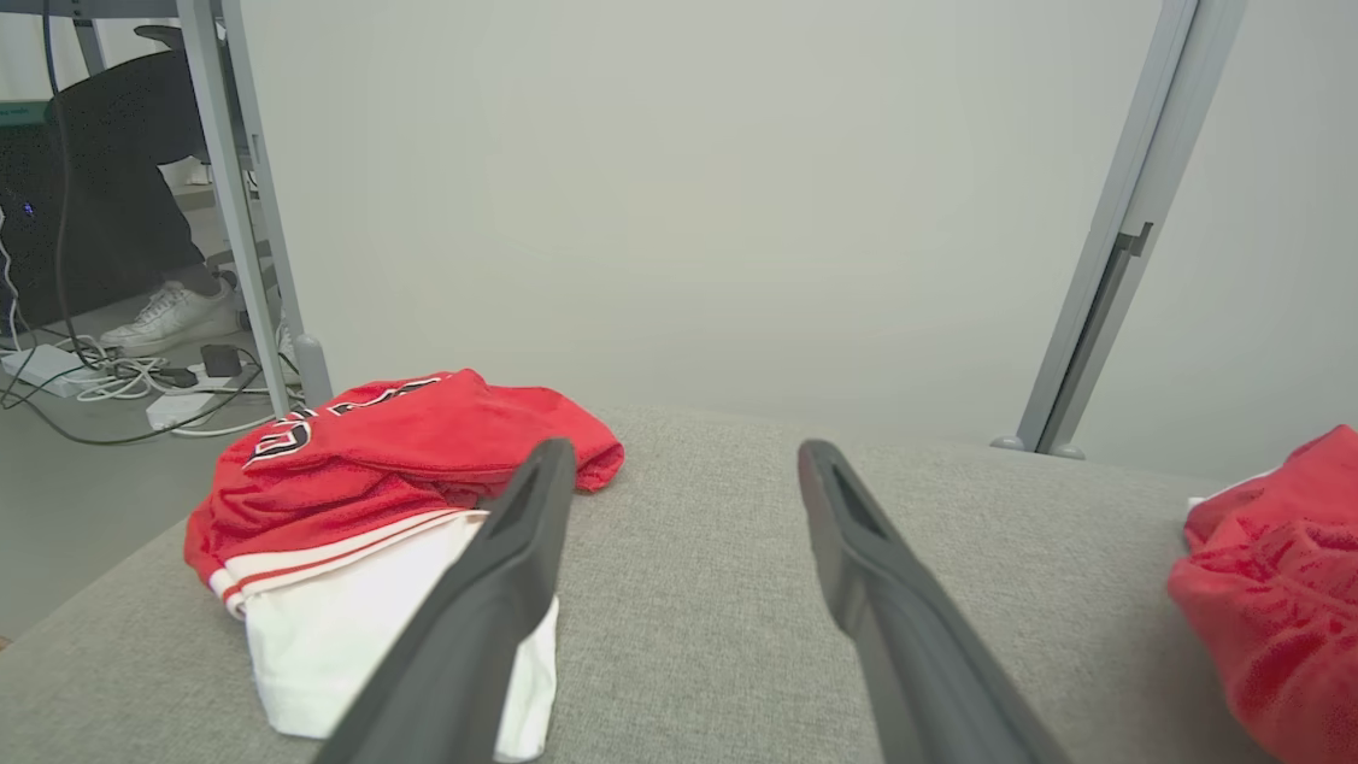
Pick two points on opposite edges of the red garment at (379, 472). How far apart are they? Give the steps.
Actual span ≈ 19.9 cm
Edges: (186, 540), (575, 404)
Span in pixels = √((575 − 186)² + (540 − 404)²) = 412 px
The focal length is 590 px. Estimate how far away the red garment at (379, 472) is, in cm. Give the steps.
Depth = focal length × actual span / span in pixels = 590 × 19.9 / 412 = 28.5 cm
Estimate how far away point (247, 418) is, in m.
1.128
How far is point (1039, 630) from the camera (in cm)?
26.0
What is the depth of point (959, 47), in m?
0.546
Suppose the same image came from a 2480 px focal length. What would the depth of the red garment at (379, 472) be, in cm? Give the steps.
Depth = focal length × actual span / span in pixels = 2480 × 19.9 / 412 = 119.8 cm
